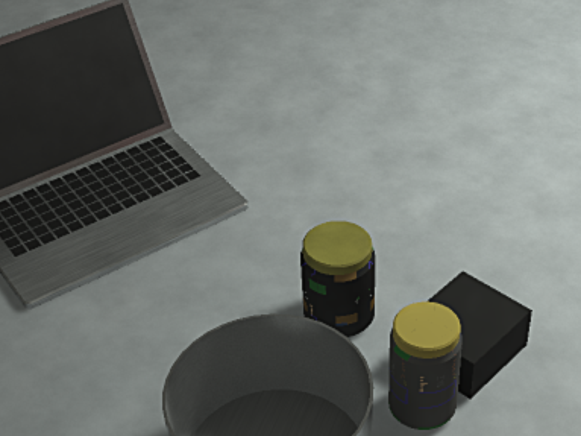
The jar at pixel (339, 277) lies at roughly 1.13 metres from the camera.
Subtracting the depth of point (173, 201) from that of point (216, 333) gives -0.32 metres.
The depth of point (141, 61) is 1.46 metres.
